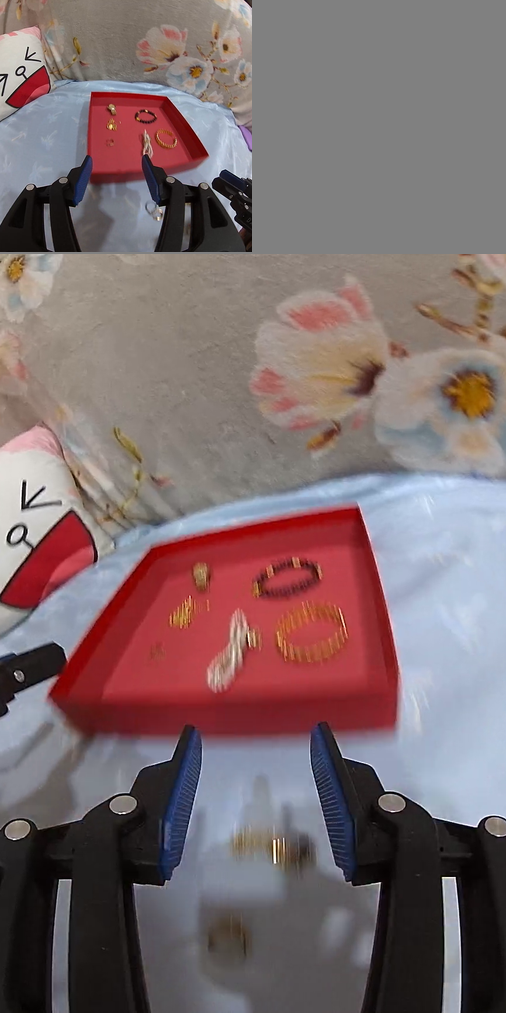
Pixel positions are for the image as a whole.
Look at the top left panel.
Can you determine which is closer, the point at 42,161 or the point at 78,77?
the point at 42,161

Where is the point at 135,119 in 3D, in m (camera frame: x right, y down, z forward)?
(0.027, -0.020, 0.330)

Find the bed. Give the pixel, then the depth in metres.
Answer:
[29, 147], 0.192 metres

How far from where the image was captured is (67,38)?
307mm

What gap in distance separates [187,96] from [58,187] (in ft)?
1.727

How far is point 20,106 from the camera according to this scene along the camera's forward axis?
26.5 cm

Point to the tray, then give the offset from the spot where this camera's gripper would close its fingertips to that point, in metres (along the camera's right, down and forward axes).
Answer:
[136,172], offset (0.026, 0.033, 0.035)

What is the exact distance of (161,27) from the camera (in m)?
0.283

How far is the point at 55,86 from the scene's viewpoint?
387mm

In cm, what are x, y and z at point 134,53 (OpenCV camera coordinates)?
(3.6, -25.8, 37.3)

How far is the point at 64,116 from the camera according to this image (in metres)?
0.290

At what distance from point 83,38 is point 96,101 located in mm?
243

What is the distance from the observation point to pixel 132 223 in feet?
0.447

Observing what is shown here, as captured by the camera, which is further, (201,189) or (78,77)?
(78,77)

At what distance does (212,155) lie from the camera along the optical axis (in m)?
0.270

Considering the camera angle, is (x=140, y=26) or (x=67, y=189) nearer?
(x=67, y=189)

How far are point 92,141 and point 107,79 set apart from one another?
30.4 cm

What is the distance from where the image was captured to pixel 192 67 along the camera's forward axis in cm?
38.7

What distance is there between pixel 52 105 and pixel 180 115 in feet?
1.229
